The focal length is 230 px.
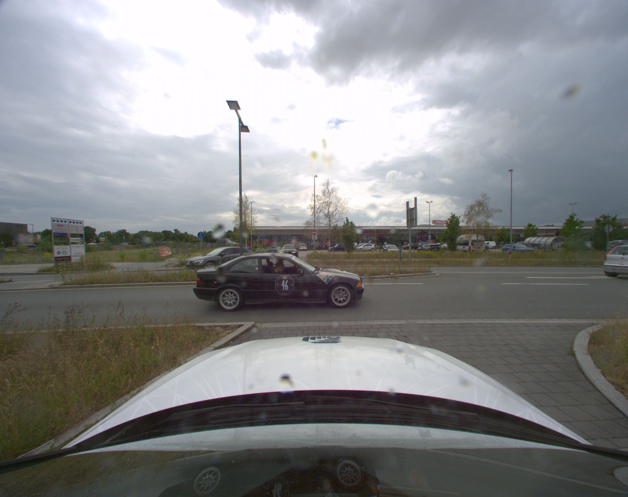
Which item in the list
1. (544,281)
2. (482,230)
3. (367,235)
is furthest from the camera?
(367,235)

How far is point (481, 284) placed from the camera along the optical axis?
8.66 metres

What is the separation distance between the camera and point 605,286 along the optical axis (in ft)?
27.1

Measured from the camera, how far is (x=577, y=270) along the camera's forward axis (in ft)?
42.4

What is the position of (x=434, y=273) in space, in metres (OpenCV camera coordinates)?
(5.49, 1.24, 11.13)

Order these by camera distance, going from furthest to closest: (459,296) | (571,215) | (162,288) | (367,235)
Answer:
1. (367,235)
2. (571,215)
3. (162,288)
4. (459,296)

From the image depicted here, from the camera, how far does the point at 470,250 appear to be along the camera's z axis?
24715 millimetres

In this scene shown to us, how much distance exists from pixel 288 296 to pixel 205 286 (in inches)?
81.3

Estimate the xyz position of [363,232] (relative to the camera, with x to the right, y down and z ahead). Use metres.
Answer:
(13.84, -4.51, 71.56)

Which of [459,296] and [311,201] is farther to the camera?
[311,201]

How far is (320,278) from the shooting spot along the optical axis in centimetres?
585

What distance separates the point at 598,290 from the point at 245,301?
11043 millimetres

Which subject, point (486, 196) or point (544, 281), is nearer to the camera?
point (544, 281)

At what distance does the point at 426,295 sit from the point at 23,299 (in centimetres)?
1226

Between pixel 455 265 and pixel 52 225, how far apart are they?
26.3 metres

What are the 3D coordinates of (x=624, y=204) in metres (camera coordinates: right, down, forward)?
(4.71, -0.64, 3.61)

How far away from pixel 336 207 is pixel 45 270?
22.7 m

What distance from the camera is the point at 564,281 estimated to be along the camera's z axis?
30.0 ft

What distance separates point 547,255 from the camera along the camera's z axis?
17.8 m

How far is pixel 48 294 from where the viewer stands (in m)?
7.93

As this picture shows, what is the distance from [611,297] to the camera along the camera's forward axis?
262 inches

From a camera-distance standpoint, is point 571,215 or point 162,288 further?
point 571,215

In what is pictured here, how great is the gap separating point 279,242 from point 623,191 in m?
67.0
